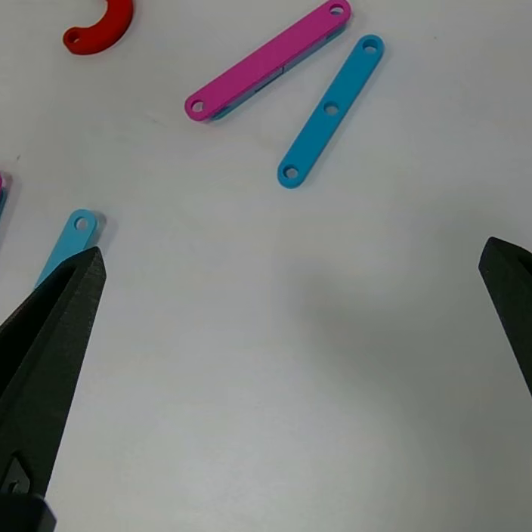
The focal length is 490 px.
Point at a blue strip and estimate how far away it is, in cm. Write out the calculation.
Position in the image: (360, 65)
Opposite edges: (283, 186), (378, 37)
Size in the image = √((378 - 283)² + (186 - 37)²) = 177 px
True size ≈ 12.0 cm
Depth = focal length × true size / size in the image = 490 × 12.0 / 177 = 33.2 cm
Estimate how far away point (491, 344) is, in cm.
27.7
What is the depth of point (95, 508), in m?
0.293
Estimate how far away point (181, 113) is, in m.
0.342
